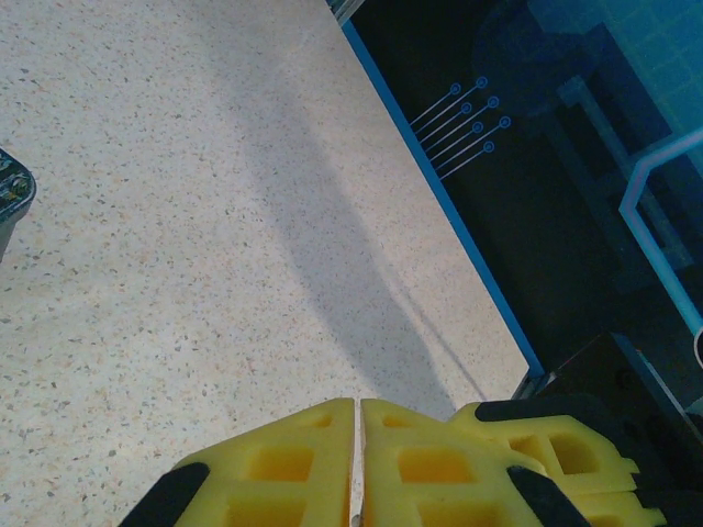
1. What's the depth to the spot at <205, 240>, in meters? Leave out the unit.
0.336
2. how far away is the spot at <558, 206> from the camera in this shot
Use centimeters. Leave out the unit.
63.6
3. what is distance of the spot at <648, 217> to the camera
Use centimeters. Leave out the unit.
57.4
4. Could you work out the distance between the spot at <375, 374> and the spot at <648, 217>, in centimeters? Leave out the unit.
44.9
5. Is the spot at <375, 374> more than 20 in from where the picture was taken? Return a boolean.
False
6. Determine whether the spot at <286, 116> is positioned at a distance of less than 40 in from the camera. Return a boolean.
True
